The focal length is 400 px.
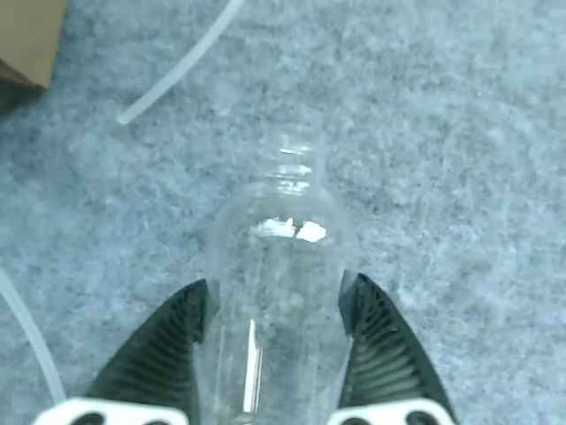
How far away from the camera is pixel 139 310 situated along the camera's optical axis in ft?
0.461

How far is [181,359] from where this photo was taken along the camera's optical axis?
95mm

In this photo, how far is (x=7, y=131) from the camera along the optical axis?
0.441 feet

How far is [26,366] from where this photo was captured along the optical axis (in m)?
0.138

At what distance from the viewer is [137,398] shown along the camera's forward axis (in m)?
0.081

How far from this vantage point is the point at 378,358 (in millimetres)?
93

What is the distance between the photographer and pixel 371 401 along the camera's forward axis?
8.3cm

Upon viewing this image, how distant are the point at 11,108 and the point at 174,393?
0.112 metres

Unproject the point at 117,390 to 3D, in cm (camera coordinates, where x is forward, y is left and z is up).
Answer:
(8.2, 3.6, -3.6)

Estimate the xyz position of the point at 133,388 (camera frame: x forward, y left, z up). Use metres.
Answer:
(0.084, 0.034, -0.037)

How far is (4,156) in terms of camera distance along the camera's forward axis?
0.135 metres

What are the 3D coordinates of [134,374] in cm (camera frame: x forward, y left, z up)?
(8.7, 3.5, -3.5)

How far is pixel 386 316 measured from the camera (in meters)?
0.106
